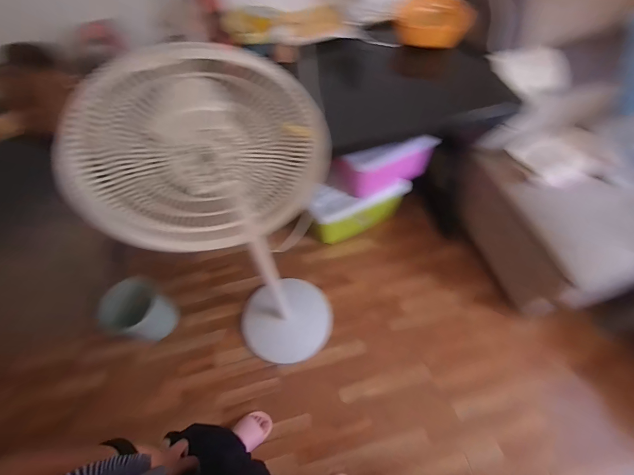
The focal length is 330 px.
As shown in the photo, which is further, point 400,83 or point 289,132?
point 400,83

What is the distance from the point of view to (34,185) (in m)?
1.313

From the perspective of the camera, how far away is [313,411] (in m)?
1.220

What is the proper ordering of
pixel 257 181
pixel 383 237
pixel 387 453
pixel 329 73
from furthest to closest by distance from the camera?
pixel 383 237 → pixel 329 73 → pixel 387 453 → pixel 257 181

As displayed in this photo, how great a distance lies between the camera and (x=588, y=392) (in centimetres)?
113.0

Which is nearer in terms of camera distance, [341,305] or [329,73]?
[329,73]

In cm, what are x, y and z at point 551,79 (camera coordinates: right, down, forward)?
(79.0, -53.1, 110.5)

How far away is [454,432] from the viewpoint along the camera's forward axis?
1.136 m

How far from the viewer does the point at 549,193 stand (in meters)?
1.202

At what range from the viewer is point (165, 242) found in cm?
60.6

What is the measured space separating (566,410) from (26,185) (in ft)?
7.029

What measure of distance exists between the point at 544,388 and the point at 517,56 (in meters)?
1.156

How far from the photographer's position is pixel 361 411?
1.197 m

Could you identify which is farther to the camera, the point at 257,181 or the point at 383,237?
the point at 383,237

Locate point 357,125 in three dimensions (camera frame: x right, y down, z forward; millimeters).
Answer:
(172, -475, 1400)

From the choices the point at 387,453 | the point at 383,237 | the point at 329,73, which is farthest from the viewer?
the point at 383,237

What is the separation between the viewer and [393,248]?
1573 millimetres

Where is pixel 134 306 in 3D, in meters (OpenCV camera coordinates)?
(-0.745, 0.283, 1.340)

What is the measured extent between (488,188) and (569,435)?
90.8cm

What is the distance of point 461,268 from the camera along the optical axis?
142.8 cm

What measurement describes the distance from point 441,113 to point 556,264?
2.337 ft

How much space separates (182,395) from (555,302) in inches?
56.19

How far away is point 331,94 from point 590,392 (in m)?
1.417
